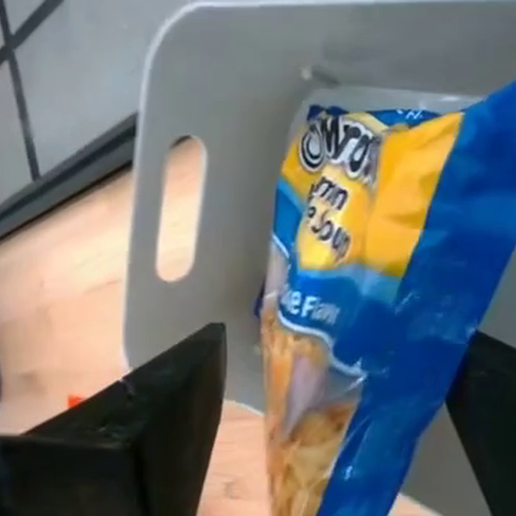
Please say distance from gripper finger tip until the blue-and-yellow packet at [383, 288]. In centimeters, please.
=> The gap is 3.4 centimeters.
